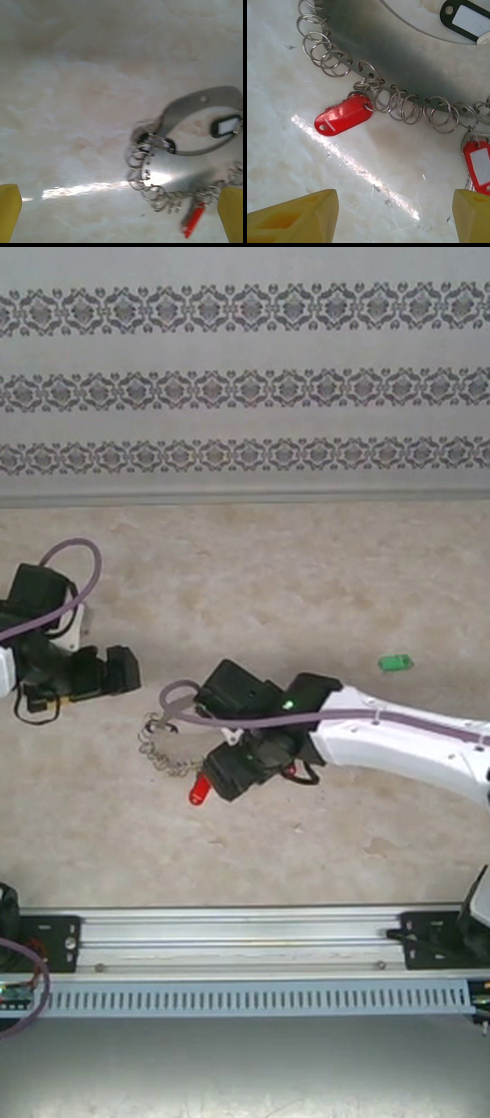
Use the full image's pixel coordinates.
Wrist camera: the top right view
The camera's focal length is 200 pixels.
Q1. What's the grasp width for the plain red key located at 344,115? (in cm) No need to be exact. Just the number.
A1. 2

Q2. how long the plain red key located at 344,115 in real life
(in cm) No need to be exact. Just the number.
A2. 5

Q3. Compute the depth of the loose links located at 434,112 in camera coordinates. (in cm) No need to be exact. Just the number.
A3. 16

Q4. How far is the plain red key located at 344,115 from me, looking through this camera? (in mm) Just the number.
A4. 157

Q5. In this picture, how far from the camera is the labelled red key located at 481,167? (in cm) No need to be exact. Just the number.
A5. 16

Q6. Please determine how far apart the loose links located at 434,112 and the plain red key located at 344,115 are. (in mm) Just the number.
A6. 71

